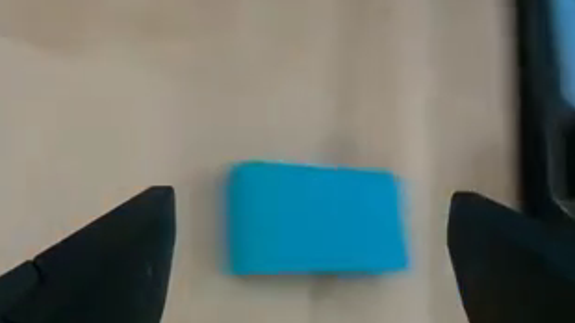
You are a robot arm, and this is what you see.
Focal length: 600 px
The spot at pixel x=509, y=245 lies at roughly 8.8 centimetres from the camera.
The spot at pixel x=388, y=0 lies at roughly 26.7 centimetres from the camera.
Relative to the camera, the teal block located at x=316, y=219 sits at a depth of 20.4 centimetres.
